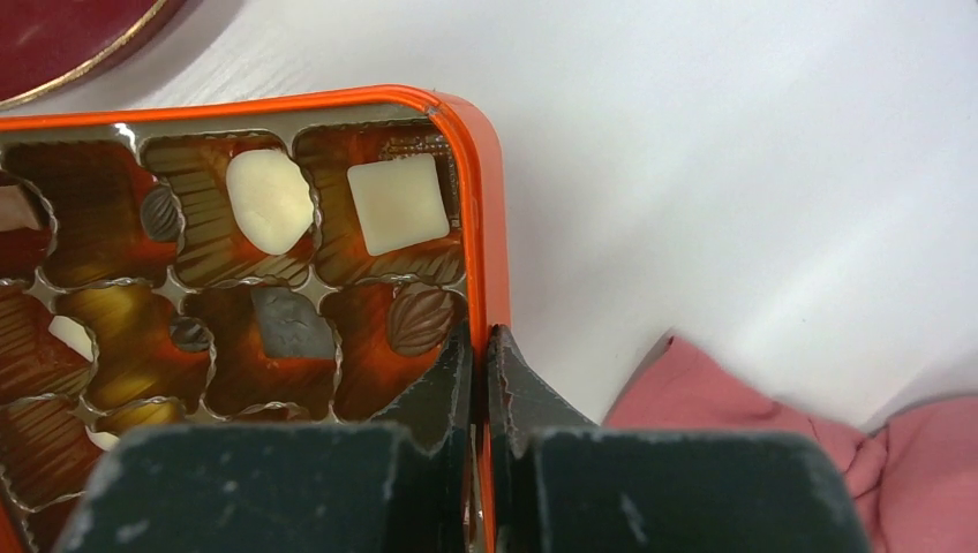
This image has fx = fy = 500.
Input: Could you tell me the width of the white square at (396,189)? Roughly is fine.
Output: 3 cm.
Input: Distance from the round red plate at (66,37) to the orange box at (87,270)?
1. 17 cm 2. 7 cm 3. 11 cm
Output: 3
Input: Could you check which is nearer to the camera, the orange box at (87,270) or the round red plate at (66,37)?
1. the round red plate 2. the orange box
Output: 2
Input: Compare the pink cloth at (908,467) with the white square at (396,189): which one is closer to the camera?
1. the pink cloth 2. the white square
Output: 2
